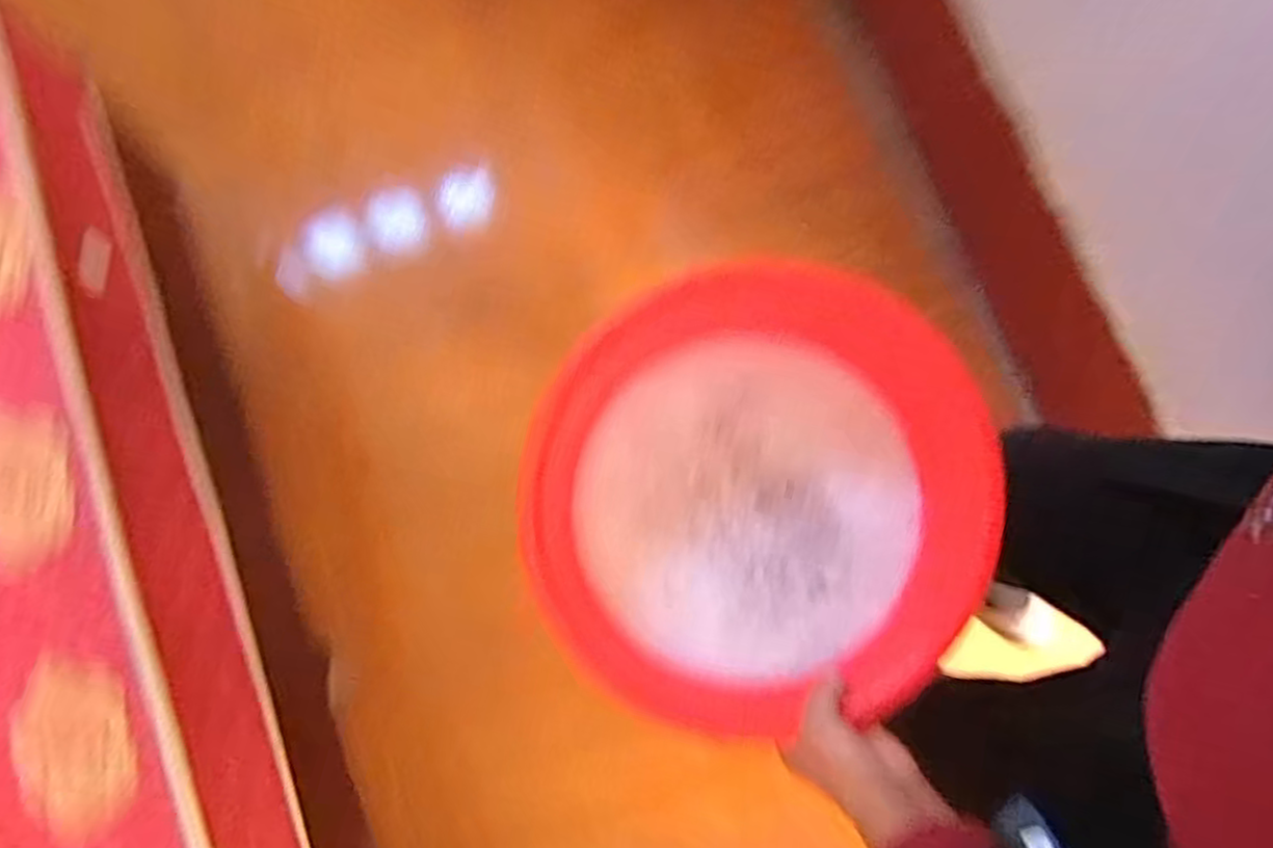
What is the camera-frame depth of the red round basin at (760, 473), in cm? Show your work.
Edges: (518, 501), (1006, 501)
True size across the line of sight ≈ 38.0 cm
Apparent size = 1006 - 518 = 488 px
Focal length ≈ 730 px
Distance = focal length * true size / apparent size = 730 * 38.0 / 488 = 56.8 cm
